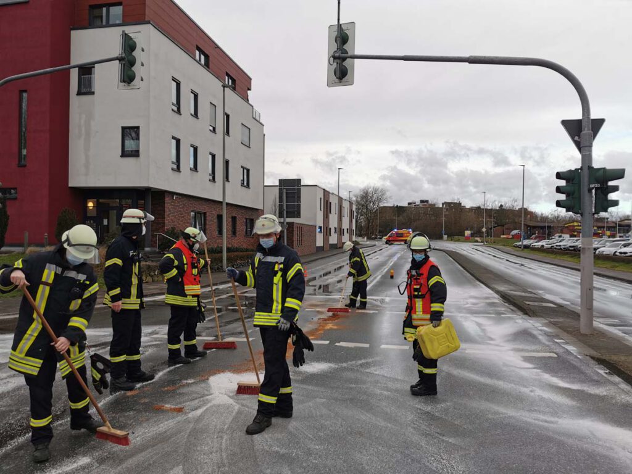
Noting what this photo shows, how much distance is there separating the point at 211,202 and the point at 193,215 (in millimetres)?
2317

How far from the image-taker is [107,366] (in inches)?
161

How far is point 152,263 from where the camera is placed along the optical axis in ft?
62.1

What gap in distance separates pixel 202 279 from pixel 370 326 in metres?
10.5

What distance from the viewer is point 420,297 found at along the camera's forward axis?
5.41 metres

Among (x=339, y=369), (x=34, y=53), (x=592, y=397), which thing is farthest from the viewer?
(x=34, y=53)

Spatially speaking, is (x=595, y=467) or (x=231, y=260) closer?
(x=595, y=467)

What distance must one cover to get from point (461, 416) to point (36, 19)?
2464 centimetres

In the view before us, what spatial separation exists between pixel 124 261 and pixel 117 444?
237cm

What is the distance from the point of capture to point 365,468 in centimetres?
349

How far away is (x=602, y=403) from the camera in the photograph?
5.01m

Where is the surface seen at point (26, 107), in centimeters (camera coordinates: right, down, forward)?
(-1334, -596, 2095)

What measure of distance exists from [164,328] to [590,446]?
7.39m

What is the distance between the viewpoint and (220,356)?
6.77 meters

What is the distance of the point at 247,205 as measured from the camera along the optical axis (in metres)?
32.9

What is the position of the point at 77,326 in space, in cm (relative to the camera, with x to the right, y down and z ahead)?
(-195, 73, 372)

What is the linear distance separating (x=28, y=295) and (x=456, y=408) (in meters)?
4.12

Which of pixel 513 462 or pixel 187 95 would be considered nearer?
pixel 513 462

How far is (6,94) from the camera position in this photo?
21078mm

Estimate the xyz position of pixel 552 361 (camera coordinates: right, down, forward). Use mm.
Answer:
(3502, 1854, 6738)

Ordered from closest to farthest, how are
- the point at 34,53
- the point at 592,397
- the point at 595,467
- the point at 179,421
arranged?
the point at 595,467 < the point at 179,421 < the point at 592,397 < the point at 34,53

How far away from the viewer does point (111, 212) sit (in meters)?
22.3

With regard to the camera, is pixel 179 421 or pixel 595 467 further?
pixel 179 421
